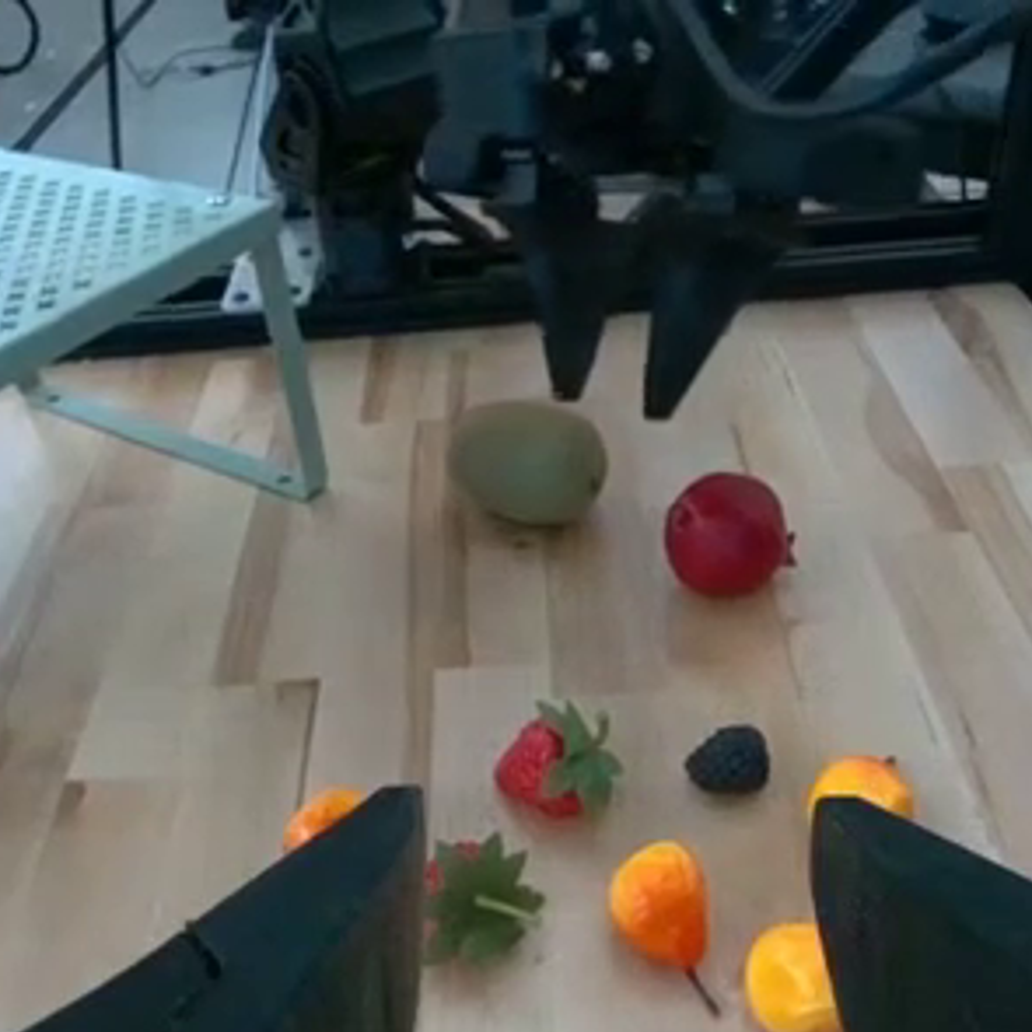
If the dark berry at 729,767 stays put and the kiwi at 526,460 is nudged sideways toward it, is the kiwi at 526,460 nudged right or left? right
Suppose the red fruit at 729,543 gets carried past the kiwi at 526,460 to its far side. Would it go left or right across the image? left
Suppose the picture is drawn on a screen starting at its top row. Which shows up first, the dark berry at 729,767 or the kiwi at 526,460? the kiwi
